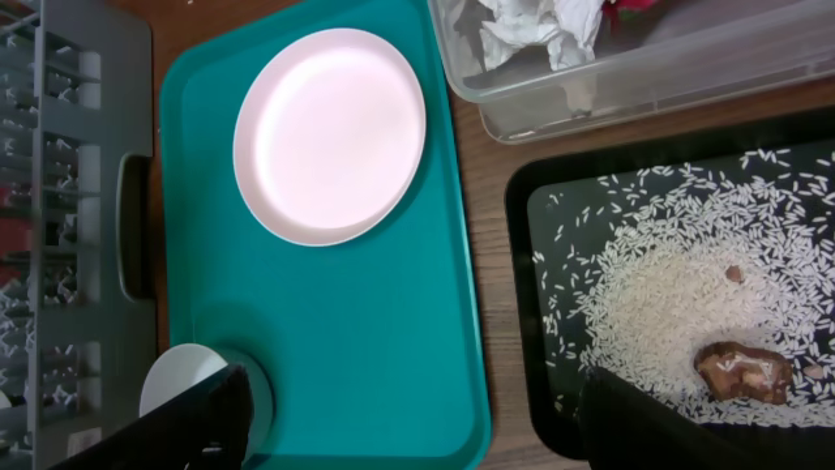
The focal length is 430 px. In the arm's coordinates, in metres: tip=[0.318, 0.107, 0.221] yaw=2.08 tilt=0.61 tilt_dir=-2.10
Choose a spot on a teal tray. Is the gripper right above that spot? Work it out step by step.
Teal tray: at (352, 313)
Spot straight below the gripper: (518, 306)
Gap right in the image ~ -0.137 m
Gap up in the image ~ -0.011 m
Image right, in the arm's axes = (cos(yaw), sin(yaw)) = (cos(2.08), sin(2.08)) = (-0.487, 0.873)
Image up, in the arm's axes = (-sin(yaw), cos(yaw)) = (-0.873, -0.487)
Move = gap right * image right + gap up * image up = -0.137 * (-0.487, 0.873) + (-0.011) * (-0.873, -0.487) = (0.076, -0.114) m
Goal = tip + move = (0.318, 0.107) + (0.076, -0.114) = (0.394, -0.007) m
Length of the move = sqrt(0.076**2 + (-0.114)**2) = 0.137 m
Lined up (within 0.02 m)? 0.137 >= 0.02, so no
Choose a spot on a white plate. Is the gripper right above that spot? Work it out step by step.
White plate: at (332, 118)
Spot straight below the gripper: (518, 306)
Gap right in the image ~ -0.157 m
Gap up in the image ~ 0.159 m
Image right, in the arm's axes = (cos(yaw), sin(yaw)) = (cos(2.08), sin(2.08)) = (-0.487, 0.873)
Image up, in the arm's axes = (-sin(yaw), cos(yaw)) = (-0.873, -0.487)
Move = gap right * image right + gap up * image up = -0.157 * (-0.487, 0.873) + 0.159 * (-0.873, -0.487) = (-0.062, -0.214) m
Goal = tip + move = (0.318, 0.107) + (-0.062, -0.214) = (0.256, -0.107) m
Length of the move = sqrt((-0.062)**2 + (-0.214)**2) = 0.223 m
Lined up (within 0.02 m)? 0.223 >= 0.02, so no
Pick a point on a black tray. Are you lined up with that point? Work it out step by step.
Black tray: at (787, 131)
Spot straight below the gripper: (518, 306)
Gap right in the image ~ 0.160 m
Gap up in the image ~ 0.111 m
Image right, in the arm's axes = (cos(yaw), sin(yaw)) = (cos(2.08), sin(2.08)) = (-0.487, 0.873)
Image up, in the arm's axes = (-sin(yaw), cos(yaw)) = (-0.873, -0.487)
Move = gap right * image right + gap up * image up = 0.160 * (-0.487, 0.873) + 0.111 * (-0.873, -0.487) = (-0.175, 0.086) m
Goal = tip + move = (0.318, 0.107) + (-0.175, 0.086) = (0.143, 0.193) m
Length of the move = sqrt((-0.175)**2 + 0.086**2) = 0.195 m
Lined up (within 0.02 m)? 0.195 >= 0.02, so no
